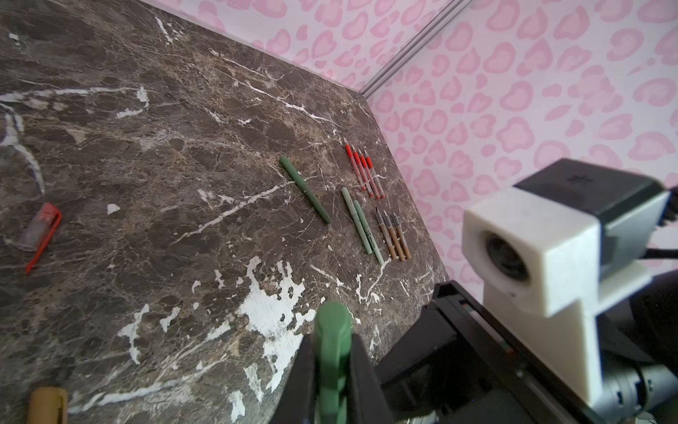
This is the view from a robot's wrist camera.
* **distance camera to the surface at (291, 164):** 40.9cm
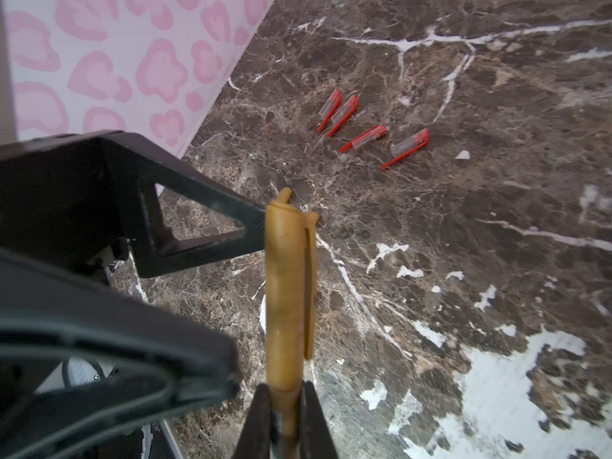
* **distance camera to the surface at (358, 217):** 27.2cm
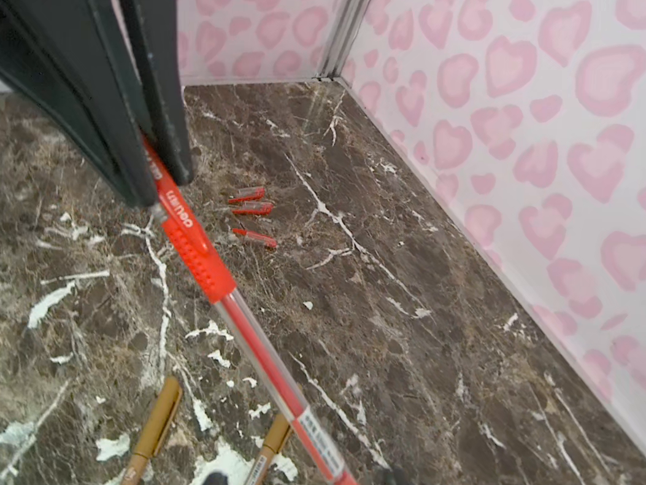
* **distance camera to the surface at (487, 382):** 47.3cm
